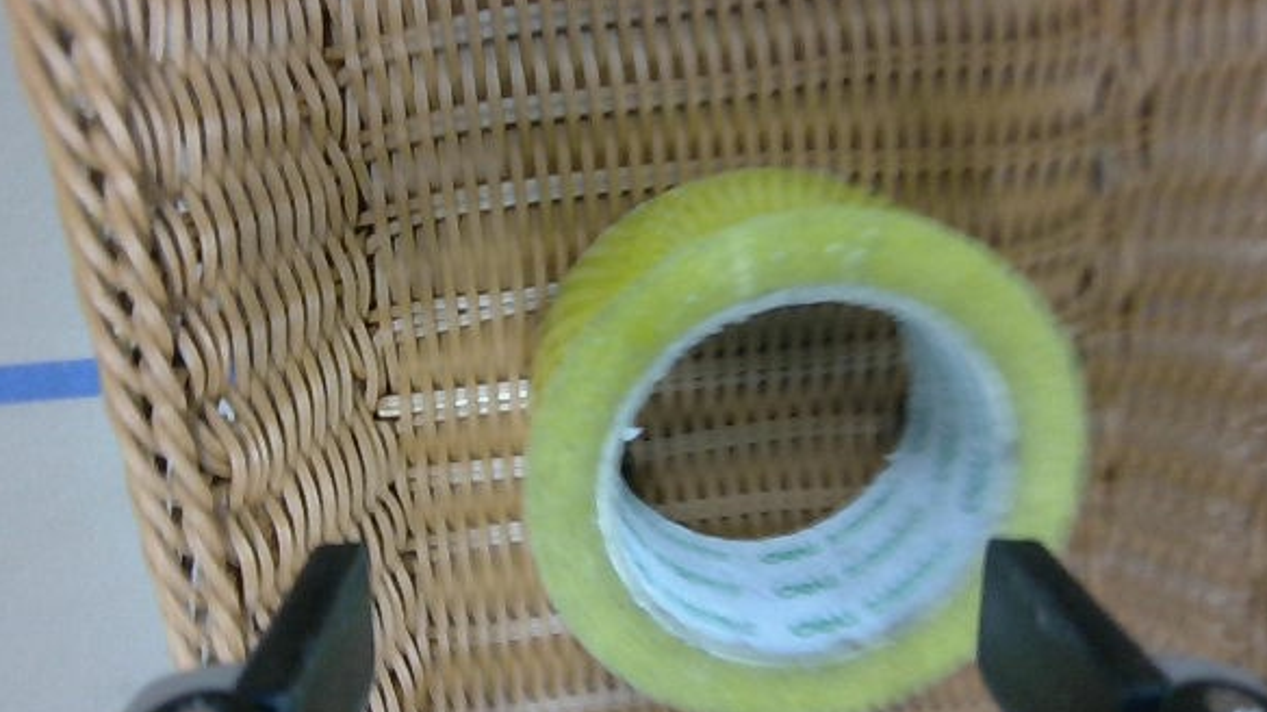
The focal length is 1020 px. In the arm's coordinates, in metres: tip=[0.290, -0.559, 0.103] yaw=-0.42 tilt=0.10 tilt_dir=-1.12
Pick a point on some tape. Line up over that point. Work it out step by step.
Tape: pixel (840, 615)
Where the gripper would land: (630, 383)
Gap right in the picture: about 0.043 m
Gap up in the picture: about -0.042 m
Picture right, in the arm's axes = (cos(yaw), sin(yaw)) = (cos(-0.42), sin(-0.42)) = (0.913, -0.408)
Picture up, in the arm's axes = (-sin(yaw), cos(yaw)) = (0.408, 0.913)
Move = gap right * picture right + gap up * picture up = 0.043 * (0.913, -0.408) + (-0.042) * (0.408, 0.913) = (0.022, -0.056) m
Target = tip + move = (0.290, -0.559) + (0.022, -0.056) = (0.312, -0.615) m
Length of the move = sqrt(0.022^2 + (-0.056)^2) = 0.060 m
Lined up before the move (within 0.02 m)? 0.060 >= 0.02, so no
